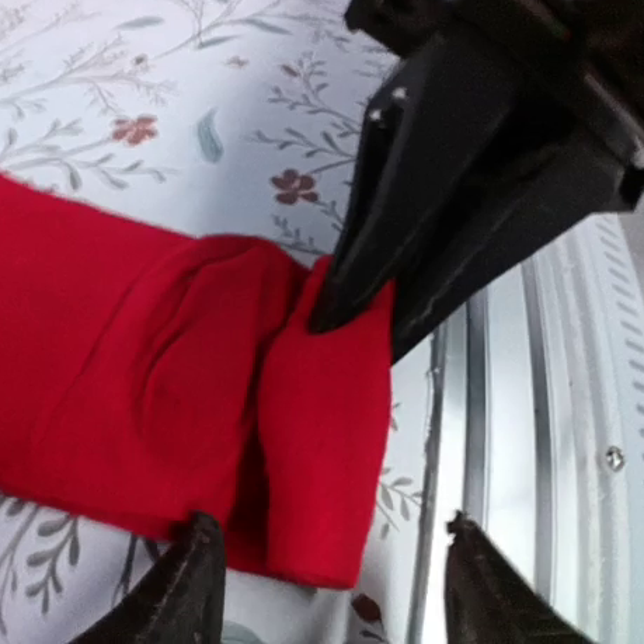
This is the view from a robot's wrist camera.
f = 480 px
The off-center distance of the red fabric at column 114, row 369 from the gripper centerline is five centimetres left.
The forward distance from the fingertips along the gripper's axis to the red fabric is three centimetres.
